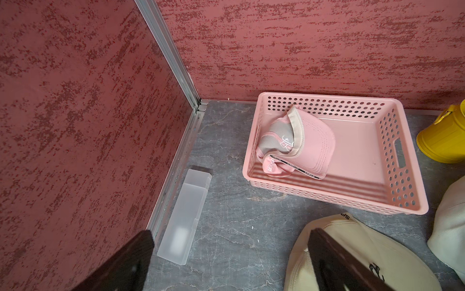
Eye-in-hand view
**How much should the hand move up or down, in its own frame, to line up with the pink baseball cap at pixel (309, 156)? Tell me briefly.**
It's 13.2 centimetres down in the gripper's frame.

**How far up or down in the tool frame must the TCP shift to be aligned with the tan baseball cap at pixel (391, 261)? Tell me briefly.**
It's 23.6 centimetres down.

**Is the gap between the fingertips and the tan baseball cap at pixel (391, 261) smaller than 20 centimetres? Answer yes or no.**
no

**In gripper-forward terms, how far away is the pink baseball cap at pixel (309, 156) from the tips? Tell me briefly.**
Still 30.9 centimetres.

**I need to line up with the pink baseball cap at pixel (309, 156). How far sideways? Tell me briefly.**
Approximately 20.7 centimetres to the right.

